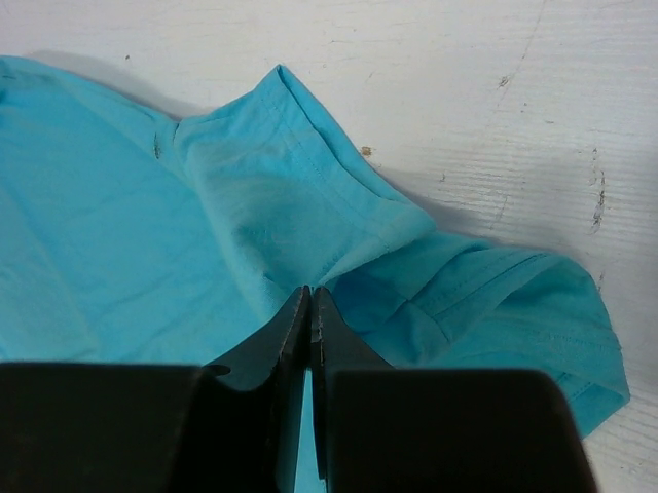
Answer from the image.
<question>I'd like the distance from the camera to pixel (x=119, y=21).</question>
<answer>Pixel (x=119, y=21) sits about 11.7 inches away.</answer>
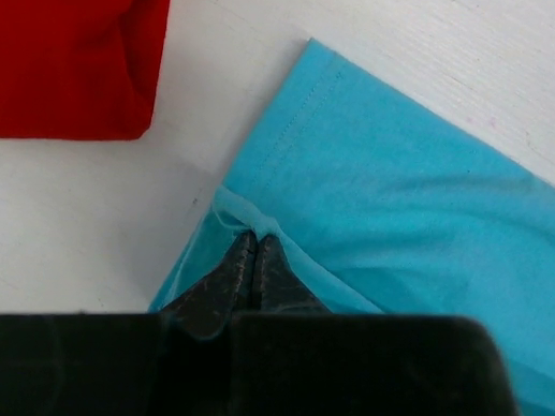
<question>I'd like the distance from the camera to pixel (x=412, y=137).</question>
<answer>Pixel (x=412, y=137) sits about 7.5 inches away.</answer>
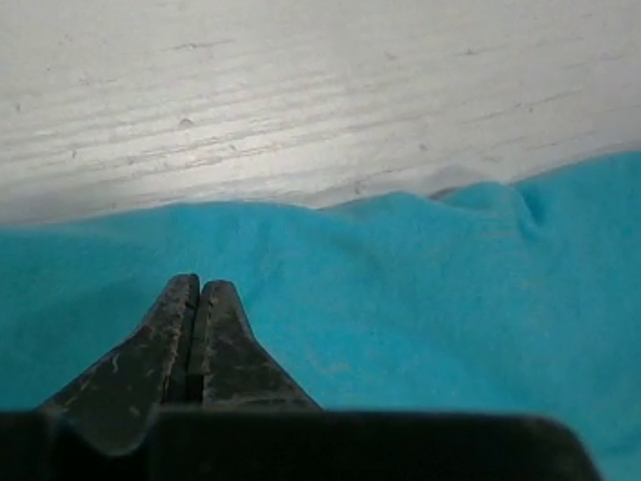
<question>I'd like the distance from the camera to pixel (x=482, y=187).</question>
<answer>Pixel (x=482, y=187) sits about 8.6 inches away.</answer>
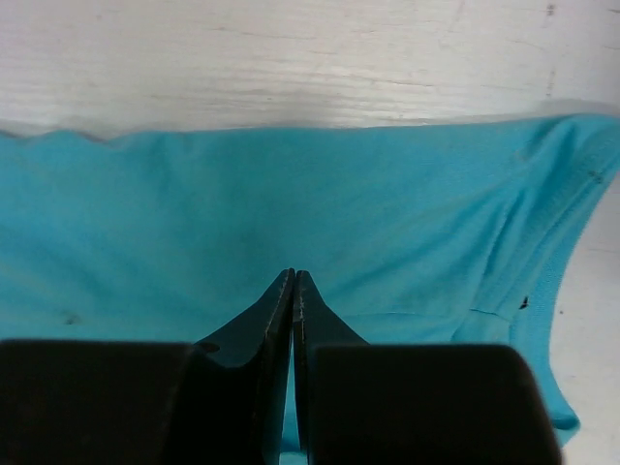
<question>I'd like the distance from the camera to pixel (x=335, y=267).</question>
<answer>Pixel (x=335, y=267) sits about 7.0 inches away.</answer>
